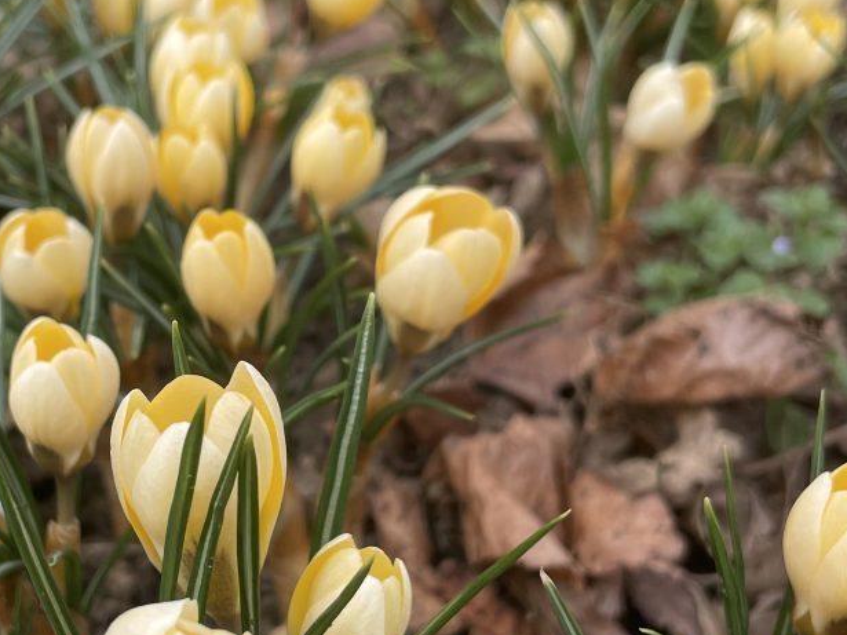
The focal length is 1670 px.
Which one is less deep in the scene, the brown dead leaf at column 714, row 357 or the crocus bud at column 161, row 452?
The crocus bud
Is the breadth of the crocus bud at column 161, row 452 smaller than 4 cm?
Yes
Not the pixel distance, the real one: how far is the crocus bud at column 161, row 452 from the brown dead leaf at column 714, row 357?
About 8.5 in
